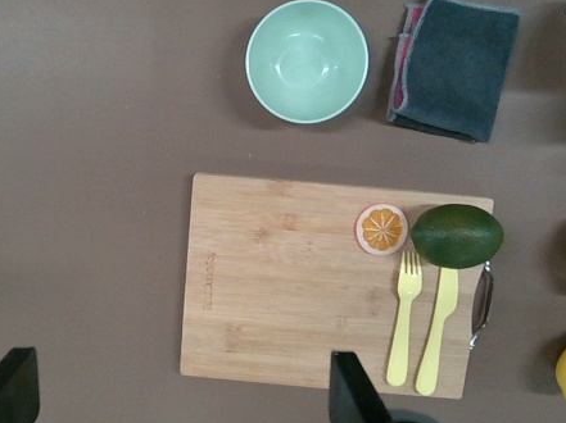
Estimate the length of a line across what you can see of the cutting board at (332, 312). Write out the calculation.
Physical span ≈ 23.5 cm
Opposite edges: (326, 385), (343, 186)
Span in pixels = √((343 − 326)² + (385 − 186)²) = 200 px
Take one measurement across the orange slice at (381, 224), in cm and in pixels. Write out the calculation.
Physical span ≈ 5.6 cm
Opposite edges: (381, 204), (381, 254)
Span in pixels = 254 − 204 = 50 px
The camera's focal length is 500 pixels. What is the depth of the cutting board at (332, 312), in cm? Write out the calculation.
Depth = focal length × physical span ÷ span in pixels = 500 × 23.5 ÷ 200 = 58.8 cm
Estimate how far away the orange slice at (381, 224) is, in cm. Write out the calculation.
Depth = focal length × physical span ÷ span in pixels = 500 × 5.6 ÷ 50 = 56.0 cm
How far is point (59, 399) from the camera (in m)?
0.606
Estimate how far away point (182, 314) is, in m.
0.581
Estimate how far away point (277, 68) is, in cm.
53.0
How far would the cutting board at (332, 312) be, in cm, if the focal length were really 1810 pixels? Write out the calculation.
Depth = focal length × physical span ÷ span in pixels = 1810 × 23.5 ÷ 200 = 212.7 cm
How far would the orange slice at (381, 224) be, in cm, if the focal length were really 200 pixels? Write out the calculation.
Depth = focal length × physical span ÷ span in pixels = 200 × 5.6 ÷ 50 = 22.4 cm
